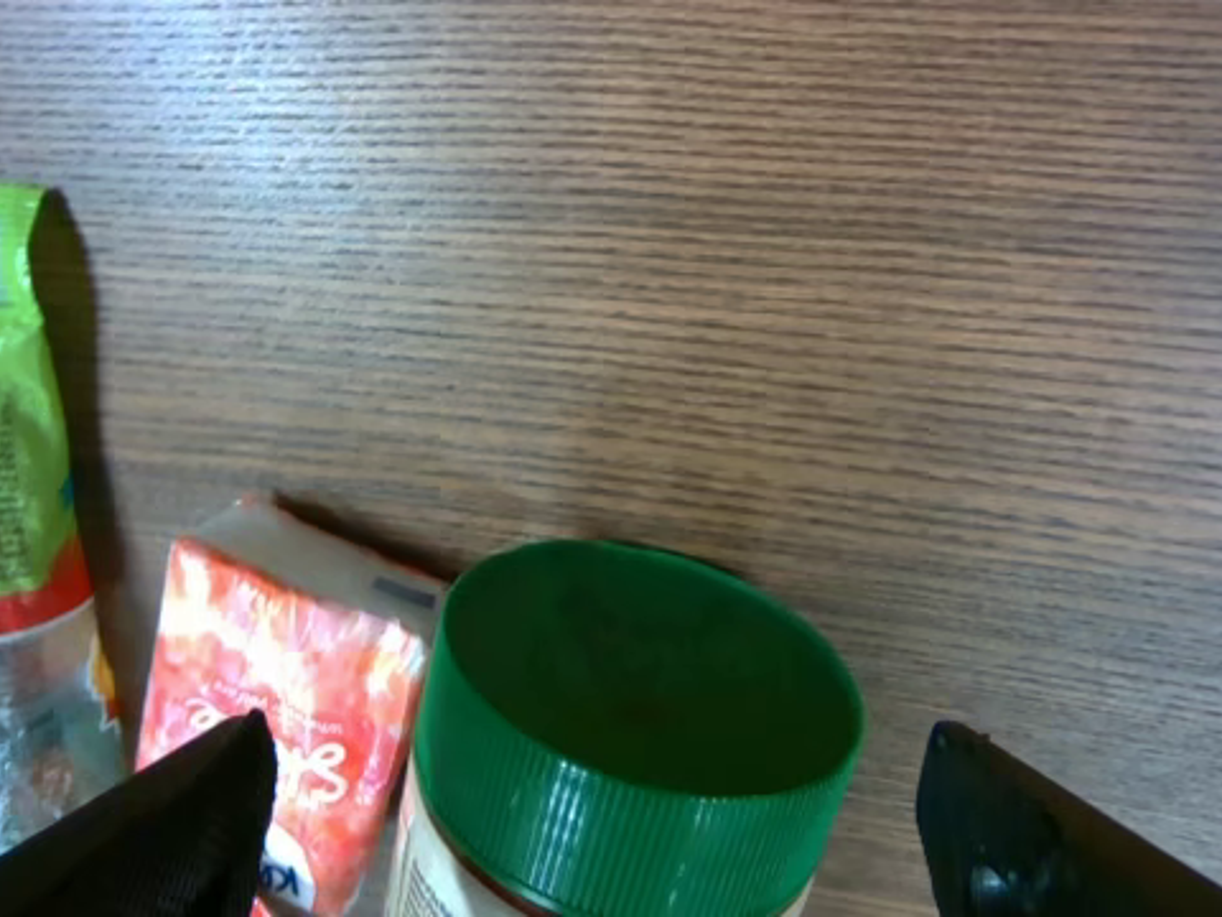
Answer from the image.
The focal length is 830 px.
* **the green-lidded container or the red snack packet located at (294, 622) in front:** The green-lidded container
